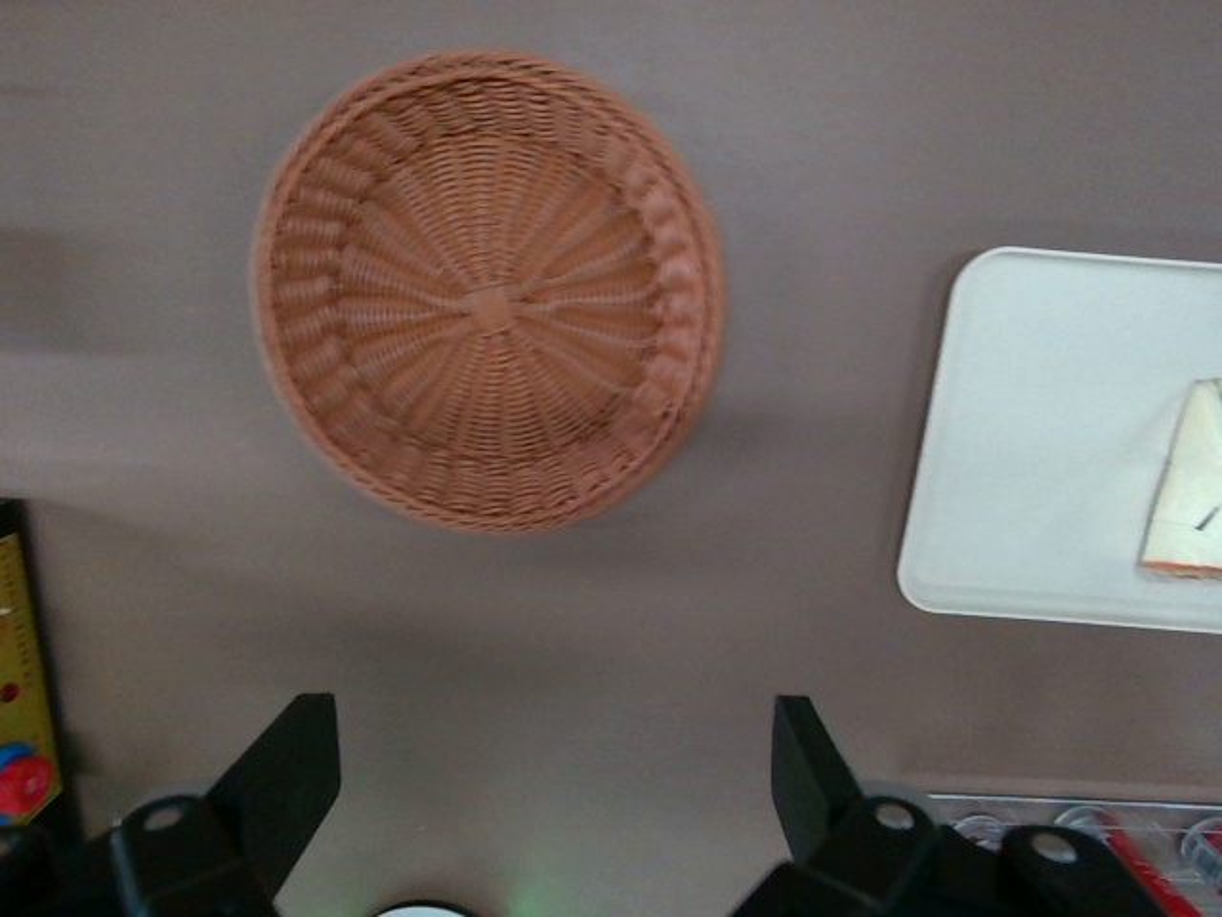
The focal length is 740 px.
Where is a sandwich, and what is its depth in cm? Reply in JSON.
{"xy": [1188, 488], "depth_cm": 53.0}
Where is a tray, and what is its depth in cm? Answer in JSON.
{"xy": [1053, 440], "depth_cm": 52.7}
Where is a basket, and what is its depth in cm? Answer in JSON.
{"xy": [487, 289], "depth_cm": 48.9}
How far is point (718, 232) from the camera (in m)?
0.494
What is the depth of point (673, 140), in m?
0.479
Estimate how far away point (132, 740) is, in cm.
61.4
